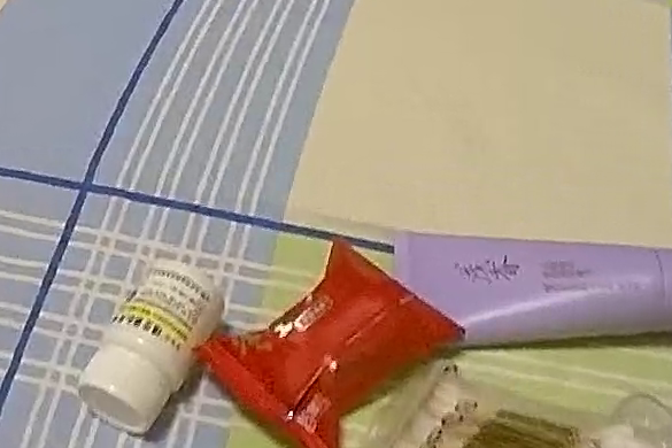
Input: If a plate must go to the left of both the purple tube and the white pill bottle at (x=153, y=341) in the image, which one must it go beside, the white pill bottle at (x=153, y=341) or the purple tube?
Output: the white pill bottle
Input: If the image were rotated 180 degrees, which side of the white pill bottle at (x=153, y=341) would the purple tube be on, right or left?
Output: left
